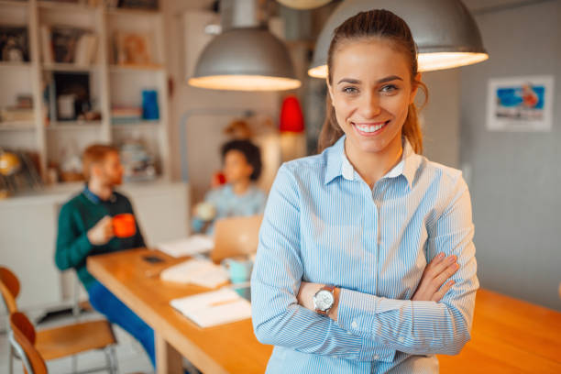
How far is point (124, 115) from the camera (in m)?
4.203
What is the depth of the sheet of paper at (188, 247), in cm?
263.1
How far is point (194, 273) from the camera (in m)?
2.107
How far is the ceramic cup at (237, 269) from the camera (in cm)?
201.4
